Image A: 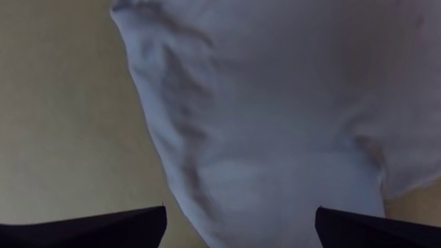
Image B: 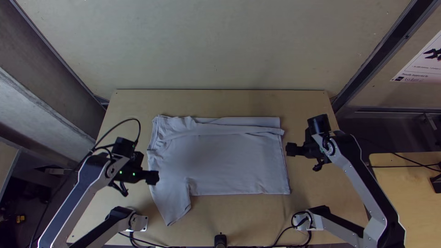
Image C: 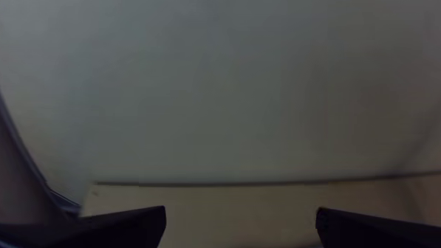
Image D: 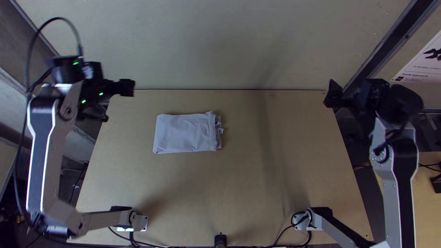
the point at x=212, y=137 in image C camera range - 0.507 m
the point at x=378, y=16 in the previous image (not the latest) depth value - 0.358 m
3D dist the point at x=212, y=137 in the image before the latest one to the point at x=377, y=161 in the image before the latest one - 0.432 m
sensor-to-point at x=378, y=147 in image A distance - 0.222 m
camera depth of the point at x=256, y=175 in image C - 0.581 m
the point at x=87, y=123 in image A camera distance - 0.192 m
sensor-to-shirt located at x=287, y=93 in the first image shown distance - 0.213 m
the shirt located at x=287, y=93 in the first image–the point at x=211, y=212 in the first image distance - 0.119 m
